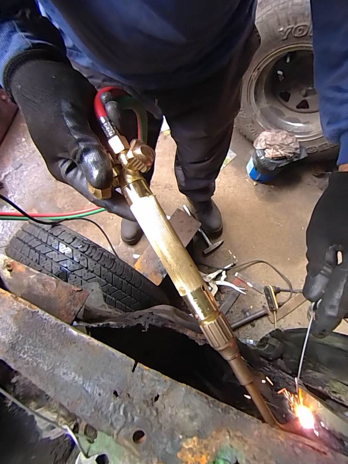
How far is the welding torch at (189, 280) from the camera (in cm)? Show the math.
Edges: (116, 87), (266, 421)
Actual size ≈ 33.7 cm
Size in the image = √((266 - 116)² + (421 - 87)²) = 366 px
Focal length ≈ 230 px
Depth = focal length · actual size / size in the image = 230 · 33.7 / 366 = 21.2 cm
